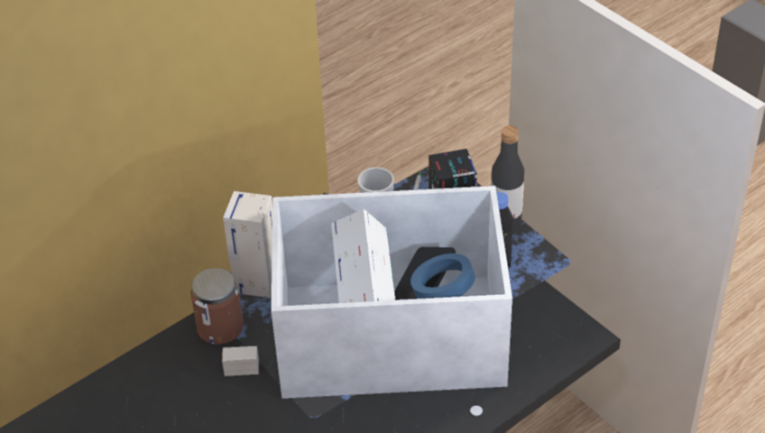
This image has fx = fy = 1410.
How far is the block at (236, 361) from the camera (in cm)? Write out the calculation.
Real size ≈ 6.0 cm
Edge pixels: (223, 362), (258, 360)
Apparent size = √((258 − 223)² + (362 − 360)²) = 35 px
Distance = focal length × real size / apparent size = 1410 × 6.0 / 35 = 241.7 cm
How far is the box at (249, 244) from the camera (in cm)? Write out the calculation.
Real size ≈ 7.7 cm
Edge pixels: (227, 244), (271, 244)
Apparent size = 271 − 227 = 44 px
Distance = focal length × real size / apparent size = 1410 × 7.7 / 44 = 246.8 cm
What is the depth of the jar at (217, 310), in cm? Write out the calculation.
Real size ≈ 13.3 cm
Edge pixels: (210, 269), (223, 343)
Apparent size = √((223 − 210)² + (343 − 269)²) = 75 px
Distance = focal length × real size / apparent size = 1410 × 13.3 / 75 = 250.0 cm
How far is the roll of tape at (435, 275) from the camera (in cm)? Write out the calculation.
Real size ≈ 11.0 cm
Edge pixels: (411, 277), (474, 274)
Apparent size = √((474 − 411)² + (277 − 274)²) = 63 px
Distance = focal length × real size / apparent size = 1410 × 11.0 / 63 = 246.2 cm
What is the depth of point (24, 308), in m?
2.682
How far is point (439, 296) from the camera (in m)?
2.304
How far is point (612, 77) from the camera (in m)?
2.551
